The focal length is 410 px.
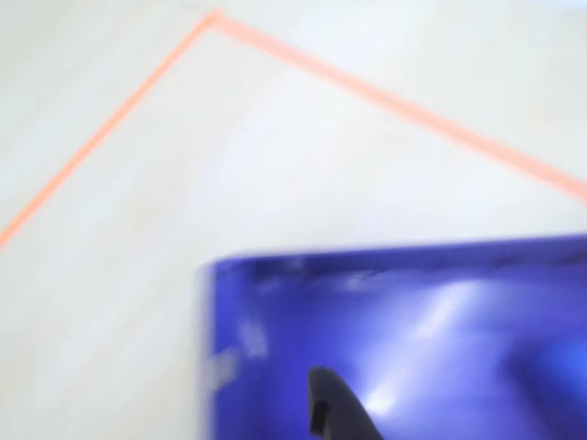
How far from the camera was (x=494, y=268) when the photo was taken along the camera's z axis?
10.89 inches

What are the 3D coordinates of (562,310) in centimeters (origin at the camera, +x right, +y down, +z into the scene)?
(15.2, 5.3, 25.8)

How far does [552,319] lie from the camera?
0.256 m

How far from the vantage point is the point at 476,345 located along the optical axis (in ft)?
0.824

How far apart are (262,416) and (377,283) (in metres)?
0.112

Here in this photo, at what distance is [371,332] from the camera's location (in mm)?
260

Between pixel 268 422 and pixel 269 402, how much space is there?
11 millimetres

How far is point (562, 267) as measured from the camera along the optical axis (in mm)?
274

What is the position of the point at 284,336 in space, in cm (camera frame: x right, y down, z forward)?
(-0.6, 7.5, 26.1)

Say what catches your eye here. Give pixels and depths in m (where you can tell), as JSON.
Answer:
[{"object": "box", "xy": [274, 287], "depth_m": 0.279}, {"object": "blue duck", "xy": [582, 381]}]

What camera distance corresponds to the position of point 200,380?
0.830 feet

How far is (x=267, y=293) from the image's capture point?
276 millimetres

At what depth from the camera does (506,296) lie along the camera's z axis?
10.48 inches
